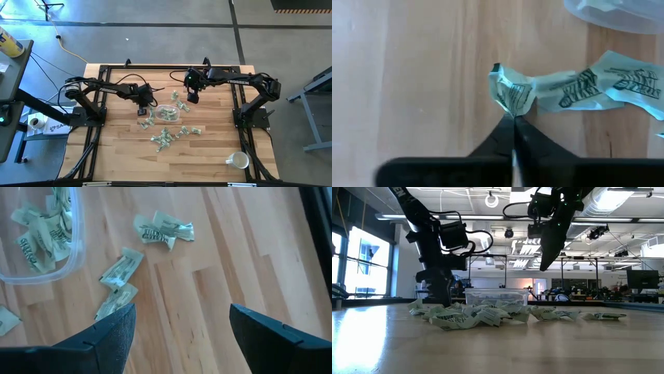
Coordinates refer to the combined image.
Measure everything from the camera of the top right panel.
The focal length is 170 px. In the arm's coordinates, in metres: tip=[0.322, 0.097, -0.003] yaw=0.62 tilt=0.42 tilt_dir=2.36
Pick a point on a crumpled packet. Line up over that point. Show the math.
Crumpled packet: pixel (511, 93)
Where the gripper would land: (514, 124)
Offset right in the picture ≈ -0.001 m
Offset up in the picture ≈ 0.019 m
Picture right, in the arm's axes = (cos(yaw), sin(yaw)) = (cos(0.62), sin(0.62)) = (0.814, 0.581)
Picture up, in the arm's axes = (-sin(yaw), cos(yaw)) = (-0.581, 0.814)
Move = offset right × picture right + offset up × picture up = -0.001 × (0.814, 0.581) + 0.019 × (-0.581, 0.814) = (-0.012, 0.015) m
Target = tip + move = (0.322, 0.097) + (-0.012, 0.015) = (0.310, 0.112) m
Length of the move = √((-0.012)² + 0.015²) = 0.019 m
Lined up to begin with (within 0.02 m)? 0.019 < 0.02, so yes
